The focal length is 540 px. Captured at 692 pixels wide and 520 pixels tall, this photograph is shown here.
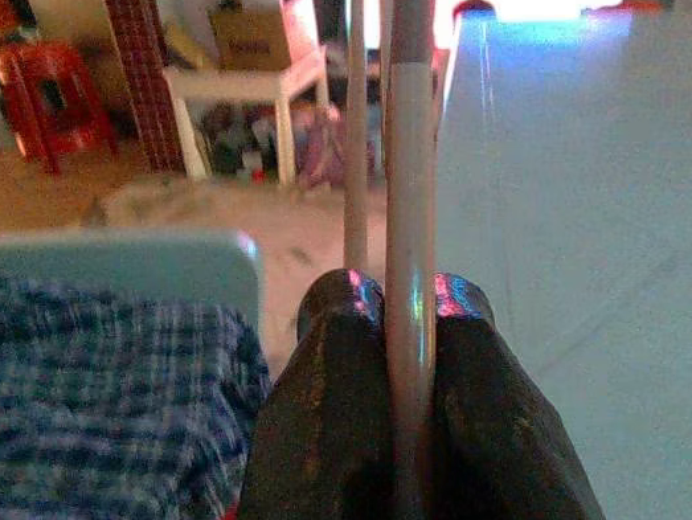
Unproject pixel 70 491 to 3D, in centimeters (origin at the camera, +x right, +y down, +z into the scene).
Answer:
(-12.0, 10.1, 23.4)

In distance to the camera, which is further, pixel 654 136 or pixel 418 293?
pixel 654 136

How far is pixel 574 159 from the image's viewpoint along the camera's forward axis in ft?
1.01

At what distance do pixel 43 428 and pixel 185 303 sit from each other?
12.2cm

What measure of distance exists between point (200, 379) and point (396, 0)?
0.901 feet

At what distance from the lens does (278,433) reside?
61mm

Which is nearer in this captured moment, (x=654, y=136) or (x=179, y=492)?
(x=179, y=492)

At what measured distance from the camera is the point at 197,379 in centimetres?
31.3

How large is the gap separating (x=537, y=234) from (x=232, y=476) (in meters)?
0.21

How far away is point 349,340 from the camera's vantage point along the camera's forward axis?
0.227ft

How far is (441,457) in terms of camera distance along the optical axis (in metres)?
0.06

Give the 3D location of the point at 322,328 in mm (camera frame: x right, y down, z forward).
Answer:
(-3, 9, 72)

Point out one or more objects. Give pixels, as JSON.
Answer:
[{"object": "low white table", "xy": [249, 84]}]

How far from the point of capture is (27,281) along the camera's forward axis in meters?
0.38

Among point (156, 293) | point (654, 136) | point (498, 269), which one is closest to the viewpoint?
point (498, 269)

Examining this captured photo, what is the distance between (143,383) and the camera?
0.30 meters

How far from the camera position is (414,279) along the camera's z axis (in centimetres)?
7.1

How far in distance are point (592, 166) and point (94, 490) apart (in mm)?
300
